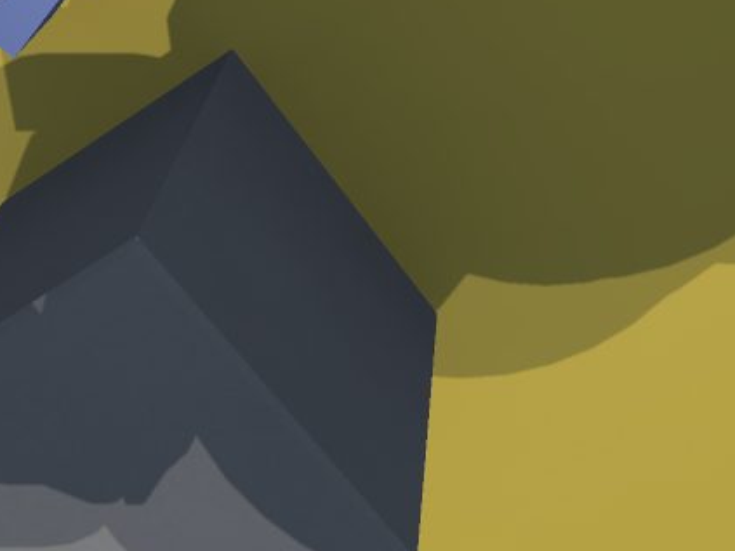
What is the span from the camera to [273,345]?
0.15m

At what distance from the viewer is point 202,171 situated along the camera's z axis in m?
0.15

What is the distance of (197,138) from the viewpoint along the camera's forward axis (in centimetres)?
15.9

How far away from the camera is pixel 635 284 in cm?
19.4

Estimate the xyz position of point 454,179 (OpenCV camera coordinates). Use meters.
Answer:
(0.012, -0.013, 0.189)

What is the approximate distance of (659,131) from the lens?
18.4cm

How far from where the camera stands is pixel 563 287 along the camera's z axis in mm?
196

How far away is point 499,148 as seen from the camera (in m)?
0.19

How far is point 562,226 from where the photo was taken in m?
0.19
